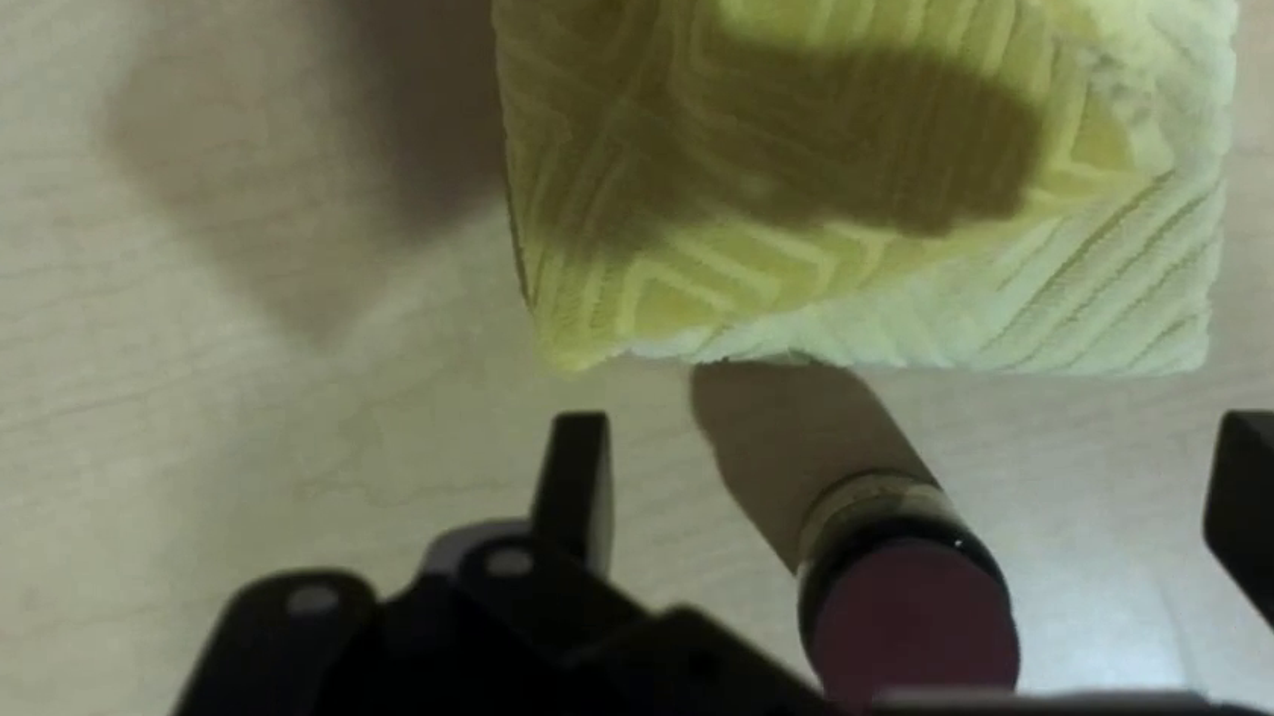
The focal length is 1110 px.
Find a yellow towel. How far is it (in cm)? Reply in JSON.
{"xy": [866, 8], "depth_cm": 24.5}
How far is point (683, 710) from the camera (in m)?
0.086
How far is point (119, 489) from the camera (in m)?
0.324
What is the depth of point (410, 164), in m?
0.314
